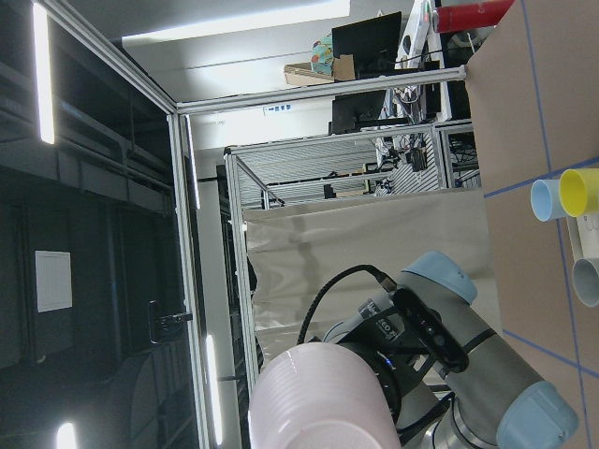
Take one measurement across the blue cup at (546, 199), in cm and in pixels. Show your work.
True size ≈ 7.2 cm
Edge pixels: (542, 179), (551, 219)
Size in pixels = √((551 - 542)² + (219 - 179)²) = 41 px
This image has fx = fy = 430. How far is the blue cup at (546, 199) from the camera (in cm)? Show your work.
Distance = focal length · true size / size in pixels = 430 · 7.2 / 41 = 75.5 cm
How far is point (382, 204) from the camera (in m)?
1.85
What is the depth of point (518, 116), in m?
1.01
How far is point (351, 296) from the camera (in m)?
1.86
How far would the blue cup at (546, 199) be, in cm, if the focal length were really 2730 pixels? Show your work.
Distance = focal length · true size / size in pixels = 2730 · 7.2 / 41 = 479.4 cm
